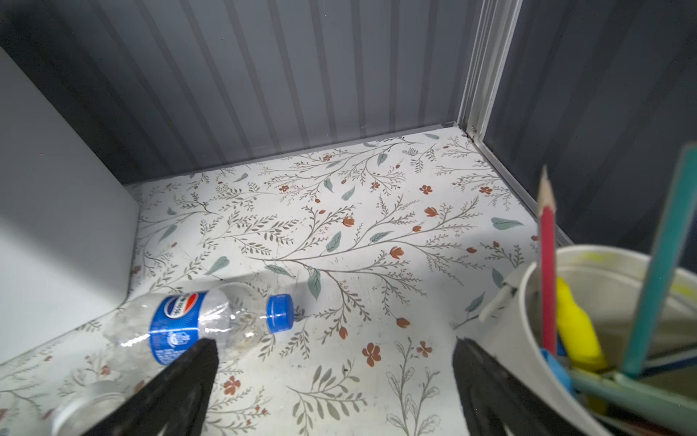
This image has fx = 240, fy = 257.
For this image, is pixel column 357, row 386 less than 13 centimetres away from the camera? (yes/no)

No

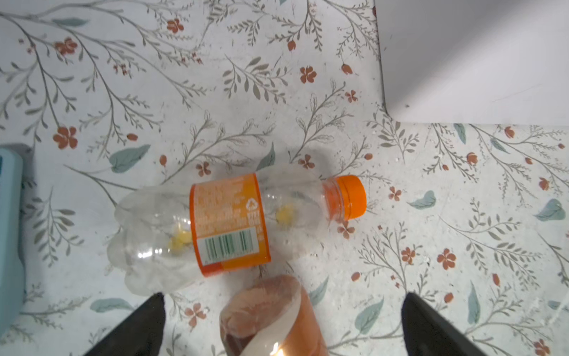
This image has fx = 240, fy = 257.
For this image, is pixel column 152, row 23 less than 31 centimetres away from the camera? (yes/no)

Yes

